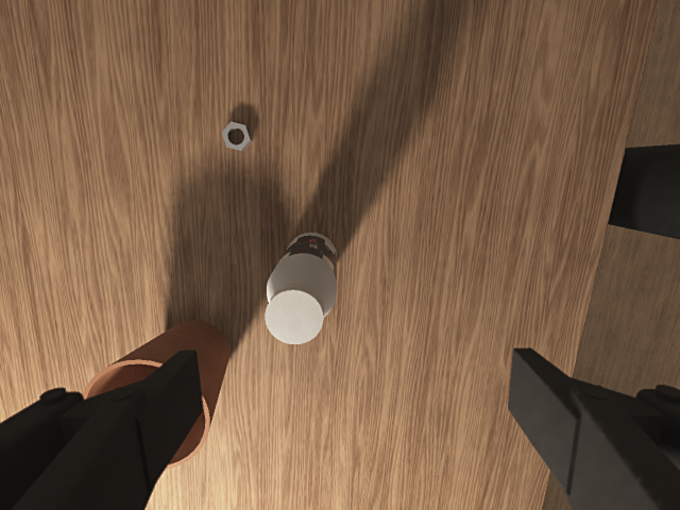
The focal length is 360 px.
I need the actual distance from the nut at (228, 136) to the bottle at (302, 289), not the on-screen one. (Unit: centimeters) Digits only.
15.9
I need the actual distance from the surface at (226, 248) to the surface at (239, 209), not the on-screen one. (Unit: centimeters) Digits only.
3.5
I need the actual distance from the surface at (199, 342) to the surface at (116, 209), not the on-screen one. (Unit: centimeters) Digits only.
13.1
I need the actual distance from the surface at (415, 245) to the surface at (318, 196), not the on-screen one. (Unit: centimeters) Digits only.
9.3
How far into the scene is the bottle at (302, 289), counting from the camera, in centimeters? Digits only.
18.4
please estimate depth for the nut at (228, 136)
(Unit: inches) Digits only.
11.0
